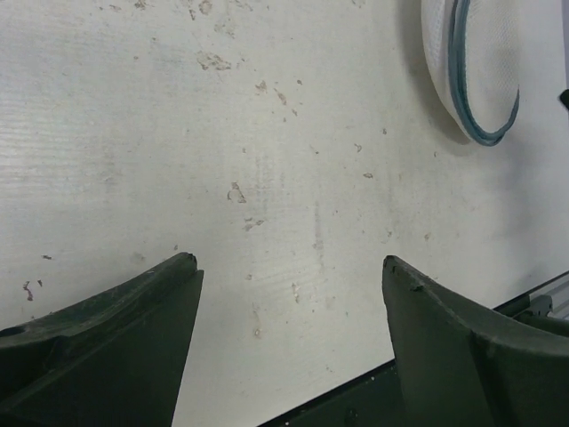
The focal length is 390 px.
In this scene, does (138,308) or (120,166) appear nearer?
(138,308)

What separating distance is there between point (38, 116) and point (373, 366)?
0.920 ft

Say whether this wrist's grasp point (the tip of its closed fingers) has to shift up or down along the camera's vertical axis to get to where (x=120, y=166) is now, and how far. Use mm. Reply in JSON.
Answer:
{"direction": "up", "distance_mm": 42}

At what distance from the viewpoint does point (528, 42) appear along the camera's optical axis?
20.18 inches

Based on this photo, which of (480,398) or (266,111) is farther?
(266,111)

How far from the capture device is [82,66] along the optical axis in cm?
19.0

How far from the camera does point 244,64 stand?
24.4 cm

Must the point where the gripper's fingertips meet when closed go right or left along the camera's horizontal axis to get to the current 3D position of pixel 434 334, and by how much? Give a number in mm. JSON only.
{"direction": "right", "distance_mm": 33}

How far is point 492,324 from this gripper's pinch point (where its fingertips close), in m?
0.08

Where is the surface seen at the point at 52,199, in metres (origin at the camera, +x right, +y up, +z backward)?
(-0.107, 0.006, -0.181)

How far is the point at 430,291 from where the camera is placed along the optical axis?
0.327 feet

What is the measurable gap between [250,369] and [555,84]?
2.048 ft

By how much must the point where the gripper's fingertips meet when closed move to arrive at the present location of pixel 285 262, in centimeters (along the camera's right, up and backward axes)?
(-0.1, -1.4, -10.9)

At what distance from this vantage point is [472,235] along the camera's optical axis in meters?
0.41

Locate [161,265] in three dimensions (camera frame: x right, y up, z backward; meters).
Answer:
(-0.040, -0.017, -0.127)

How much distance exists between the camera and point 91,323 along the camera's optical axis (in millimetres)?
81

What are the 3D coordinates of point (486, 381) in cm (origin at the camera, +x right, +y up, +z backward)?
(3.3, -2.8, -6.1)

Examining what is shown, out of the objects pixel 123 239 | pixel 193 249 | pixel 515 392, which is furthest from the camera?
pixel 193 249

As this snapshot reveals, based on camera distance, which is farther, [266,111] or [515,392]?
[266,111]

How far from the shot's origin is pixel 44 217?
179 millimetres

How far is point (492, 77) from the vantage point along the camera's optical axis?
445mm

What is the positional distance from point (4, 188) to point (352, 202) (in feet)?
0.71

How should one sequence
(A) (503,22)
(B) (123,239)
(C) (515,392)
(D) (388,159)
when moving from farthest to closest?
(A) (503,22), (D) (388,159), (B) (123,239), (C) (515,392)

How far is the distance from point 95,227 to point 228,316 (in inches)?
3.54

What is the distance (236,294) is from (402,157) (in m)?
0.20

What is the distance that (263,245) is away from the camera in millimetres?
249

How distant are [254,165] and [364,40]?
0.15 meters
